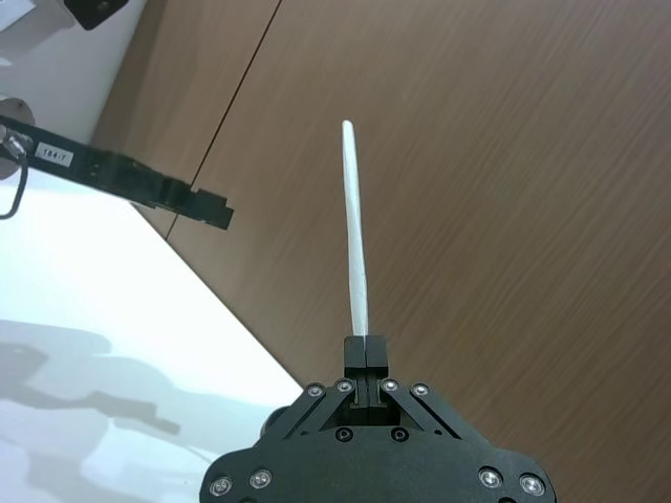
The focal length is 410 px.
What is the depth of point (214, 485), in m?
0.099
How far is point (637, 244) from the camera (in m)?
0.381
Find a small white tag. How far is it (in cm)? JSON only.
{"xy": [59, 154], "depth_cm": 25.5}
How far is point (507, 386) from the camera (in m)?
0.436
